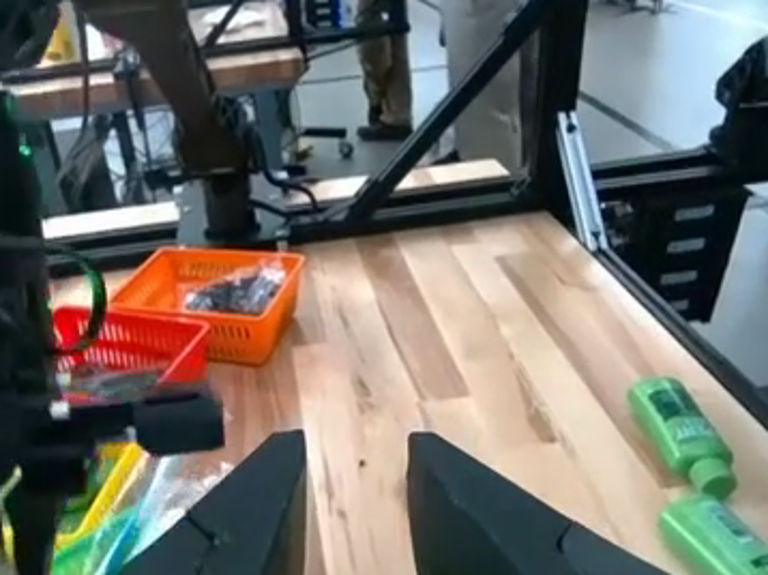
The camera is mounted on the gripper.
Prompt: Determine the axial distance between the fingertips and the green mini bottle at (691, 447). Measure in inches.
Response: That'd be 12.0 in.

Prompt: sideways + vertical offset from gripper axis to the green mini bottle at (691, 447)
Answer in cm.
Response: It's 24.5 cm right and 15.5 cm down.

